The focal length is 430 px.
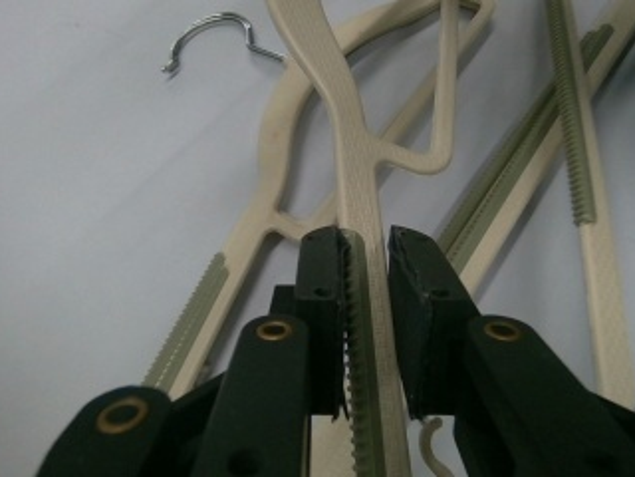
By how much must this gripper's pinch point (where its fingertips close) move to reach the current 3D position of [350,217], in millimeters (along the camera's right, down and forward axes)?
(-2, -12, -10)

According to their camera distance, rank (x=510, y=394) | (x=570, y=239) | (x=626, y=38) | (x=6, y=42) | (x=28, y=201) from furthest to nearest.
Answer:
(x=6, y=42)
(x=28, y=201)
(x=626, y=38)
(x=570, y=239)
(x=510, y=394)

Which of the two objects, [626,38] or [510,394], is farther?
[626,38]

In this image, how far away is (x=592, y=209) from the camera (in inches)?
5.89

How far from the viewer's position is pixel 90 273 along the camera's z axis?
197mm

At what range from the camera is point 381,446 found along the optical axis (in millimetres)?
79

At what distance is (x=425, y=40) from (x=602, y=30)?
7.6 centimetres

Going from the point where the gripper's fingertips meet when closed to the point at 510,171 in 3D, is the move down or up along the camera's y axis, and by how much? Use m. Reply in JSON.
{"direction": "up", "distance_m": 0.033}

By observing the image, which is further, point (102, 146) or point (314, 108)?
point (102, 146)

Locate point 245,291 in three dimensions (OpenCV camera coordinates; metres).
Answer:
(-0.029, 0.021, 0.176)

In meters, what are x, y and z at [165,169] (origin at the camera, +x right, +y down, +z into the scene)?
(-0.075, -0.034, 0.213)

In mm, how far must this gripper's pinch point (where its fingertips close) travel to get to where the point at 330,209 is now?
72

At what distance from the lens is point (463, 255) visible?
157mm

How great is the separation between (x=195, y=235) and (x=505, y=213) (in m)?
0.129

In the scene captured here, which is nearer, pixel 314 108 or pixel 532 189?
pixel 532 189

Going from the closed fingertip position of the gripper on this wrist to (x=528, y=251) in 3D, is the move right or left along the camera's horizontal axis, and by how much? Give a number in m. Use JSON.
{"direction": "right", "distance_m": 0.067}

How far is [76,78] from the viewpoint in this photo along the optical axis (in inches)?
10.27

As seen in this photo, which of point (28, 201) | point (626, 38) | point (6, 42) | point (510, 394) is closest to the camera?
point (510, 394)

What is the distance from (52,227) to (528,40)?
245mm

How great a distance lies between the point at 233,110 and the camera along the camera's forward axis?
0.722 ft

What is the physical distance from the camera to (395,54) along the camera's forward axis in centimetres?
21.1

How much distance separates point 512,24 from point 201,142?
6.32 inches

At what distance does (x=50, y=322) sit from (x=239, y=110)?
13.2cm

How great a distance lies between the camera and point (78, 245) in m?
0.205

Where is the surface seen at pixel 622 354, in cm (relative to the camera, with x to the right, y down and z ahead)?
(8.3, 3.2, 11.6)

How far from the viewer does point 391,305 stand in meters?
0.092
